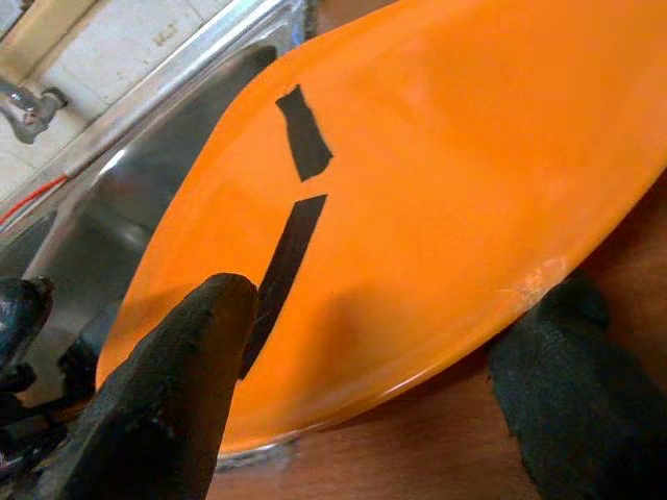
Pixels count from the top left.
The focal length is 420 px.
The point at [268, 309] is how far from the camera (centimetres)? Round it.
15 cm
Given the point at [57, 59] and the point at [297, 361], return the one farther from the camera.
the point at [57, 59]
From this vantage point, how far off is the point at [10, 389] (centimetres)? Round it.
18 cm
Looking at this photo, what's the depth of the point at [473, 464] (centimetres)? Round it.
9 cm
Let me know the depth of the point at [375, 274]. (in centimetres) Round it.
13 cm
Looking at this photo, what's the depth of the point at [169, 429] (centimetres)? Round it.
6 cm
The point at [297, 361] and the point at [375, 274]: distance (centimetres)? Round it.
4 cm
